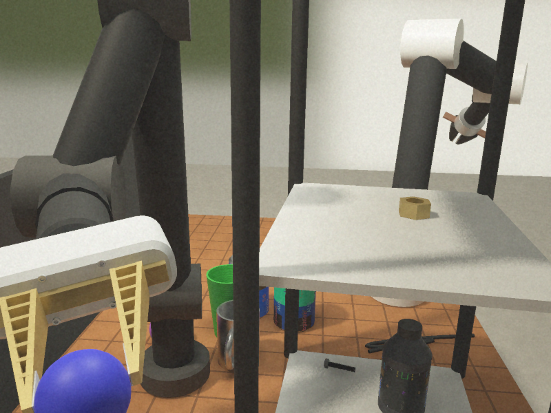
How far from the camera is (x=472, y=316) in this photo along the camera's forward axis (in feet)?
2.227

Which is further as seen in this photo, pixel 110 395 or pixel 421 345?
pixel 421 345

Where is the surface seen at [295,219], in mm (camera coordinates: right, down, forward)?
(22, 14, 518)

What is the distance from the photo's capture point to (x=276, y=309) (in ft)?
2.708

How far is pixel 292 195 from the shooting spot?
1.992 ft

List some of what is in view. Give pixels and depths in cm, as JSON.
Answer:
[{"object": "bolt", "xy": [338, 365], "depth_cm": 70.6}, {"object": "nut", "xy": [414, 208], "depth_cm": 51.9}, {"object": "bottle", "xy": [405, 370], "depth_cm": 58.6}]

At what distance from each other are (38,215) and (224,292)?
1.348 ft

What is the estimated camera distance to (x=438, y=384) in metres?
0.681

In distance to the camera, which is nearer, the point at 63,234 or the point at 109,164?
the point at 63,234

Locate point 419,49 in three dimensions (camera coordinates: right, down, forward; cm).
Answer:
(26.1, -28.6, 85.8)

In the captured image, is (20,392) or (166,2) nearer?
(20,392)

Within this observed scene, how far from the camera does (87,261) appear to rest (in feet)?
0.948

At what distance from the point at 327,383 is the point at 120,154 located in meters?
0.439

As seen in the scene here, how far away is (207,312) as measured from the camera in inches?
34.81

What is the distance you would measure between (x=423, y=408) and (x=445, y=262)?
0.980 feet

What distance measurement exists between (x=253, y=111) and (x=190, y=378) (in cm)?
45.7

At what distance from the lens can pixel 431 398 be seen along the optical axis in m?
0.653

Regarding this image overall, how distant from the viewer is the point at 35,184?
16.50 inches
